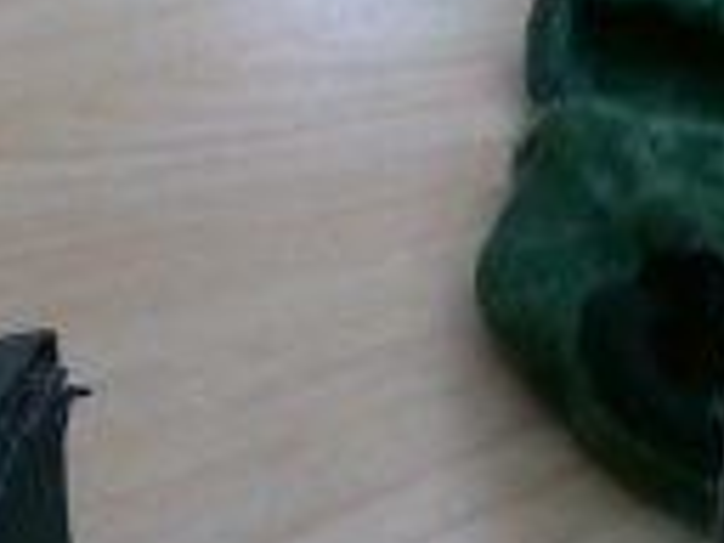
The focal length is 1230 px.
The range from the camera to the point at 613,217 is 9 inches.
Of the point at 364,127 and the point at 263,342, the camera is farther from the point at 364,127.
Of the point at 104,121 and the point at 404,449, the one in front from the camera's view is the point at 404,449.
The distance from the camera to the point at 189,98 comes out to 10 inches.
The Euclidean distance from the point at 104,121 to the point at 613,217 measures 4 inches.
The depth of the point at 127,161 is 9 inches.
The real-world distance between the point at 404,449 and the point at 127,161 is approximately 3 inches.
